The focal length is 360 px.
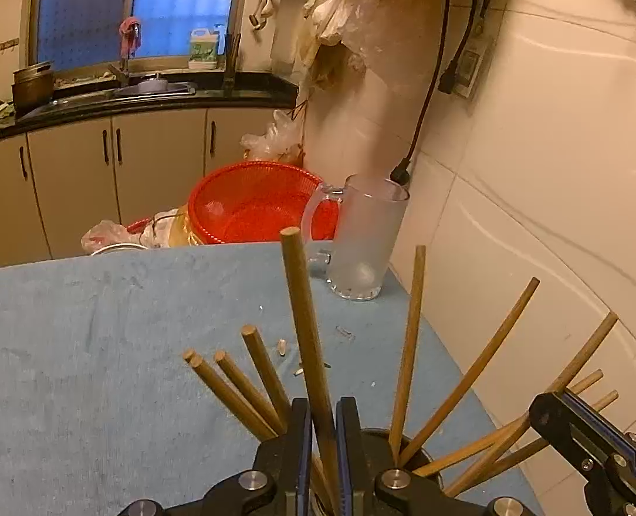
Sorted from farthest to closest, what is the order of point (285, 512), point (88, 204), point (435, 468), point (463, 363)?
point (88, 204) → point (463, 363) → point (435, 468) → point (285, 512)

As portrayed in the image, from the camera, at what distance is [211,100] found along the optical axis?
1237 mm

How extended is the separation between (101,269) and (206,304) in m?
0.176

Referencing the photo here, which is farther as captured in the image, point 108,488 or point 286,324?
point 286,324

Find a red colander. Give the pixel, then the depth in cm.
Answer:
[257,201], 95.4 cm

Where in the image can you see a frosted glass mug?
(369, 242)

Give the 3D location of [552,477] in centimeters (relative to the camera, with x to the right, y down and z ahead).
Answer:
(32.5, 28.5, 34.5)

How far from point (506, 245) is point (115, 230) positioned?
843 millimetres

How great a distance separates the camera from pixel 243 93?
4.441 ft

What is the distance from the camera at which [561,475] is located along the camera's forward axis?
331mm

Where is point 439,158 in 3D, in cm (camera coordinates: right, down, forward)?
(21.0, -18.2, 59.5)

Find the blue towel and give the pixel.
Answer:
(64, 394)

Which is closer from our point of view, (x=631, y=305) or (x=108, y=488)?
(x=108, y=488)

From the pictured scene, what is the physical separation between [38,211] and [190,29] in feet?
3.892

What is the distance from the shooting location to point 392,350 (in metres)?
0.409

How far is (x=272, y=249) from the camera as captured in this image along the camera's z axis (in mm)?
545

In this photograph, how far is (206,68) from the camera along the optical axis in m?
1.617

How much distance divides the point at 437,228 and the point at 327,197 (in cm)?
26.6

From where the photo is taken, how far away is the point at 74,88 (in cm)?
135.6

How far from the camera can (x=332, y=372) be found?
1.206 feet

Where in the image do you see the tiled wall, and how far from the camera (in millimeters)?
(621, 219), 289 millimeters
